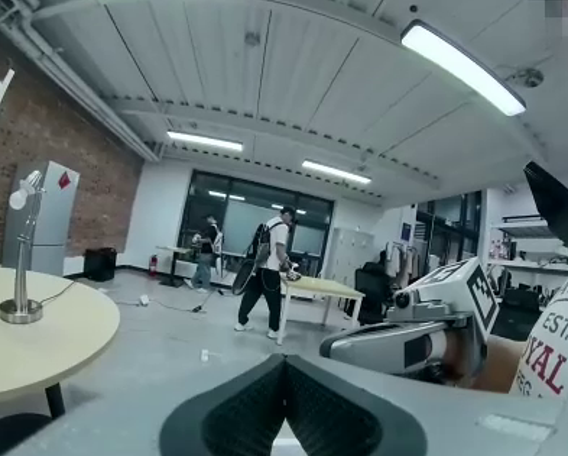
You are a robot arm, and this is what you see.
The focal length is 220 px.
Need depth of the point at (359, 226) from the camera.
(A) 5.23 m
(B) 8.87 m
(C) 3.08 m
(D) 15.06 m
A
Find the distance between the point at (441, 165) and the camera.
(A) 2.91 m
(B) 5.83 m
A
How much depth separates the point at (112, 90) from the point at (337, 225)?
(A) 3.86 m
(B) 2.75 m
B
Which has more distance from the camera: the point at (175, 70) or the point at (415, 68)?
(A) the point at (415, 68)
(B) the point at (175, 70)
B
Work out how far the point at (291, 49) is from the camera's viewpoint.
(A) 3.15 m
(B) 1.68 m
B
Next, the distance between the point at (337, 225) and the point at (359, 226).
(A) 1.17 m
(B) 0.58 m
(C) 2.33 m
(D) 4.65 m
B
